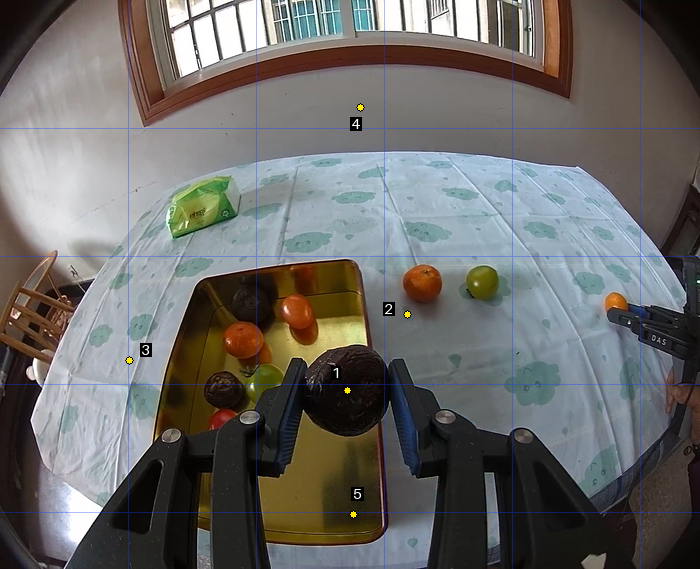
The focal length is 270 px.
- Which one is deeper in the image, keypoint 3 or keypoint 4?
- Keypoint 4
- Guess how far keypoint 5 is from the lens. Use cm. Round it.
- 15 cm
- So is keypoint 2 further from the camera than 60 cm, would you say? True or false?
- False
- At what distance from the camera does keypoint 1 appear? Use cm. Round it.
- 10 cm
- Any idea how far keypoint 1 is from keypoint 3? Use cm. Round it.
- 32 cm
